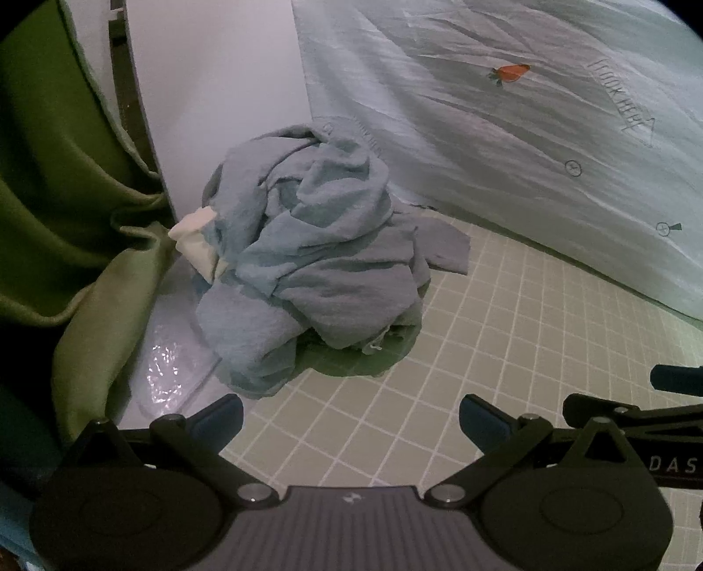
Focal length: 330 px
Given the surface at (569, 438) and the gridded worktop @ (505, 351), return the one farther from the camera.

the gridded worktop @ (505, 351)

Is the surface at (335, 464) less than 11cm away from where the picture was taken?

nope

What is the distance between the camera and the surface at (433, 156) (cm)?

52.8cm

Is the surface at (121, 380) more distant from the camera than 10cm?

yep

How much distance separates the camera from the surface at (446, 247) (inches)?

19.4in

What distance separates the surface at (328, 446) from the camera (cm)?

29.0cm

